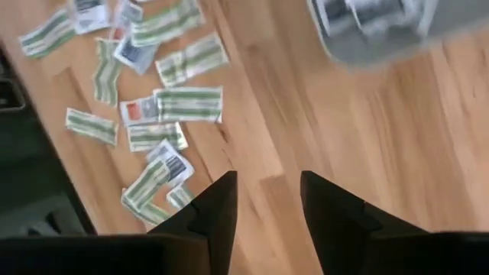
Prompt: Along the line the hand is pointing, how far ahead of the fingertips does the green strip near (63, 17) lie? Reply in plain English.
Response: The along-axis distance from the fingertips to the green strip near (63, 17) works out to 245 mm.

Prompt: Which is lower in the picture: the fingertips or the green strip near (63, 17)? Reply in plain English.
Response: In the picture, the fingertips appear lower than the green strip near (63, 17).

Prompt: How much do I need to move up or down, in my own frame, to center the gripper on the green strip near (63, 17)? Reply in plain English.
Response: According to the wrist camera, the green strip near (63, 17) sits relative to the claw's center line at 88 mm up.

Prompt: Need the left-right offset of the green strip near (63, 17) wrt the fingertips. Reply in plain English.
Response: The lateral offset of the green strip near (63, 17) from the gripper fingertips is 245 mm left.

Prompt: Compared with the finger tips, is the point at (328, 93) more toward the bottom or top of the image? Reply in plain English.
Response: The point at (328, 93) is nearer the top of the image than the finger tips.

